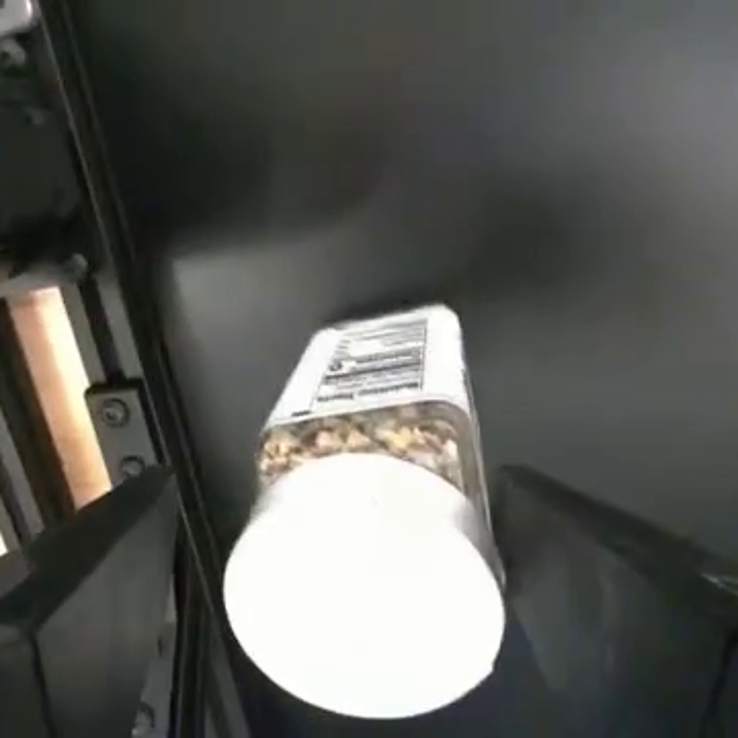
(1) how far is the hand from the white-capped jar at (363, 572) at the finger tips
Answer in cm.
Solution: 1.4 centimetres
